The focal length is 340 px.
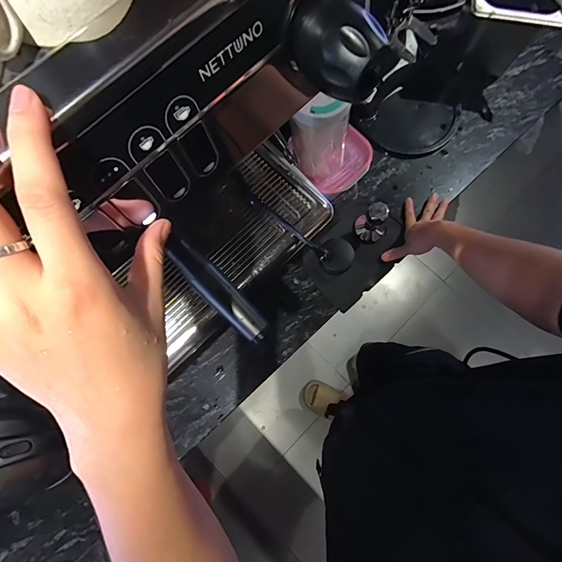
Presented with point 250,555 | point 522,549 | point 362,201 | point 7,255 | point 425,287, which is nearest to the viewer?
point 7,255

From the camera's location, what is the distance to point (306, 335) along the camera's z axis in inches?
24.47

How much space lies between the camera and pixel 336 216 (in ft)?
2.175

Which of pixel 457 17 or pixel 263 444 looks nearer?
pixel 457 17

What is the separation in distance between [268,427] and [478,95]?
1.265 metres

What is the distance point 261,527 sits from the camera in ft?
4.149

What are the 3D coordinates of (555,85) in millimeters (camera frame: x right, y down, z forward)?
(583, -412, 737)

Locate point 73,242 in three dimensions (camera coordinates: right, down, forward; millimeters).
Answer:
(-86, -15, 146)

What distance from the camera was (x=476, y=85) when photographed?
29.38 inches

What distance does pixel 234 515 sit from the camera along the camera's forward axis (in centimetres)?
128.3

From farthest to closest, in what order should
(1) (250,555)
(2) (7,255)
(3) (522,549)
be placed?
(1) (250,555)
(3) (522,549)
(2) (7,255)

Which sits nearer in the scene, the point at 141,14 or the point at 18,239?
the point at 18,239

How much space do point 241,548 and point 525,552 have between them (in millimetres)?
1443

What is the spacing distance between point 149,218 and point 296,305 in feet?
1.449

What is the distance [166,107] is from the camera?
185mm

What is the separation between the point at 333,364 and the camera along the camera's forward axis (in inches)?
54.99

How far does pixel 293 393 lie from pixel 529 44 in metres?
1.264

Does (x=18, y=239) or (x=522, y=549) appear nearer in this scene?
(x=18, y=239)

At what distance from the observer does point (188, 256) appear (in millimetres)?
342

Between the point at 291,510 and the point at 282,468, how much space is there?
15.0 centimetres

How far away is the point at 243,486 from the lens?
1.298m

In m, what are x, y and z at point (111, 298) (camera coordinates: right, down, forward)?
(-0.077, 0.009, 0.158)

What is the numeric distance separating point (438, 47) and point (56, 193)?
87.8 cm
